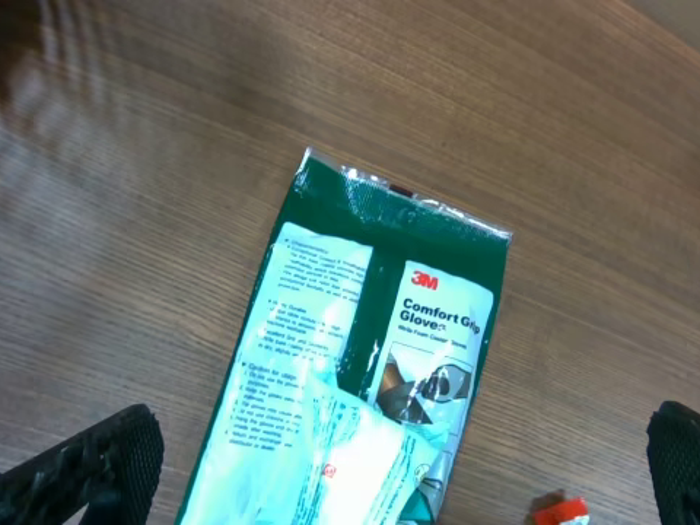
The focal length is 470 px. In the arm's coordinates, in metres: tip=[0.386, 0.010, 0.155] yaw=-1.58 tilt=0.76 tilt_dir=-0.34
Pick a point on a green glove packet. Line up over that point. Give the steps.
Green glove packet: at (379, 350)
Where the gripper would land: (320, 402)
Error right in the image ≈ 0.030 m
Error up in the image ≈ 0.027 m
Image right, in the arm's axes = (cos(yaw), sin(yaw)) = (cos(-1.58), sin(-1.58)) = (-0.009, -1.000)
Image up, in the arm's axes = (-sin(yaw), cos(yaw)) = (1.000, -0.009)
Move = error right × image right + error up × image up = 0.030 × (-0.009, -1.000) + 0.027 × (1.000, -0.009) = (0.027, -0.030) m
Goal = tip + move = (0.386, 0.010) + (0.027, -0.030) = (0.413, -0.020) m
Length of the move = √(0.027² + (-0.030)²) = 0.040 m
Lined up before moving (within 0.02 m)? 0.040 ≥ 0.02, so no
